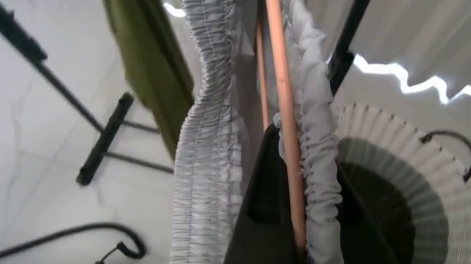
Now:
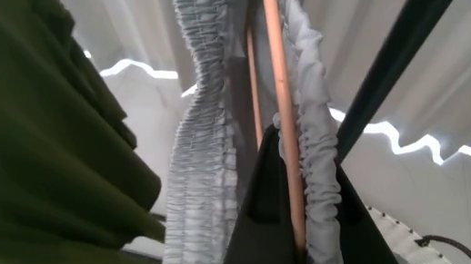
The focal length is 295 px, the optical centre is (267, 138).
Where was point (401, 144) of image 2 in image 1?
[409, 84]
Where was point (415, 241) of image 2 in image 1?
[419, 139]
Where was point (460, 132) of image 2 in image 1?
[463, 73]
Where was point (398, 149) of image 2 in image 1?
[407, 88]
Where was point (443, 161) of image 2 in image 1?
[448, 101]
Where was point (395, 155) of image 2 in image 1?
[404, 94]
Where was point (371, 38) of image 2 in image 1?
out of view
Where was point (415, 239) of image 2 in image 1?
[419, 136]
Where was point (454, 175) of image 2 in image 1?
[458, 114]
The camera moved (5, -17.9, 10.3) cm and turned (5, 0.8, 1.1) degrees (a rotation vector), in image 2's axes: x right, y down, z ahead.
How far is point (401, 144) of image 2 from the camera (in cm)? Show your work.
In image 1: (409, 84)
Lens distortion: small
Corrected for the turn = (409, 84) rotated by (-5, -0.8, -1.1) degrees = (401, 108)
Parallax in y = 108 − 144 = -36 px
Pixels from centre = 108 − 138 = -30 px
Depth = (focal length × move down − pixels from centre × move ahead) / parallax = (295 × (-17.9) − (-30) × 10.3) / (-36) = (-5280.5 − (-309)) / (-36) = -4971.5 / (-36) = 138.1 cm
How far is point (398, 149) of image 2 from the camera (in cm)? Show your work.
In image 1: (407, 88)
Lens distortion: small
Corrected for the turn = (407, 88) rotated by (-5, -0.8, -1.1) degrees = (400, 112)
Parallax in y = 112 − 149 = -37 px
Pixels from centre = 112 − 138 = -26 px
Depth = (focal length × move down − pixels from centre × move ahead) / parallax = (295 × (-17.9) − (-26) × 10.3) / (-37) = (-5280.5 − (-267.8)) / (-37) = -5012.7 / (-37) = 135.5 cm
